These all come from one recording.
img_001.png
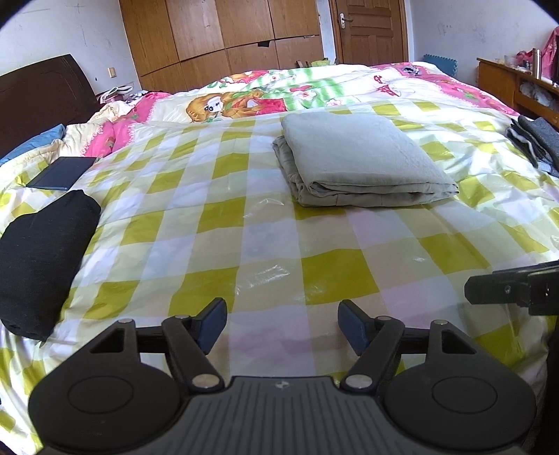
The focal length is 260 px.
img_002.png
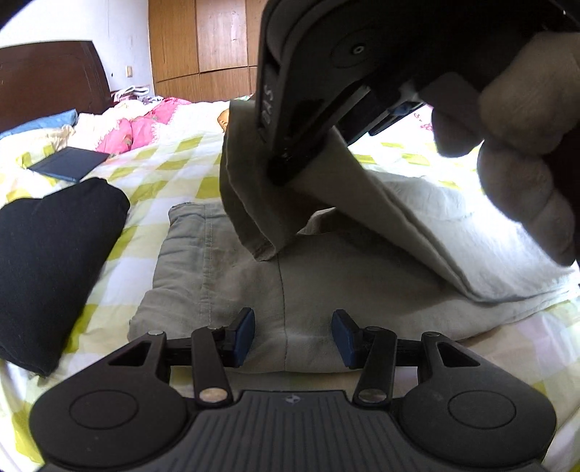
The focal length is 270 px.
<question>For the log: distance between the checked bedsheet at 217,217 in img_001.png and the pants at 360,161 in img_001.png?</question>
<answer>17.7 centimetres.</answer>
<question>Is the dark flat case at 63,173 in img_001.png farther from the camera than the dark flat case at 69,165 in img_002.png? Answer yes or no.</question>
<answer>Yes.</answer>
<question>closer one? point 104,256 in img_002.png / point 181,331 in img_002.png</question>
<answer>Point 181,331 in img_002.png.</answer>
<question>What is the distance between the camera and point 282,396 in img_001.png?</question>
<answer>5.5 centimetres.</answer>
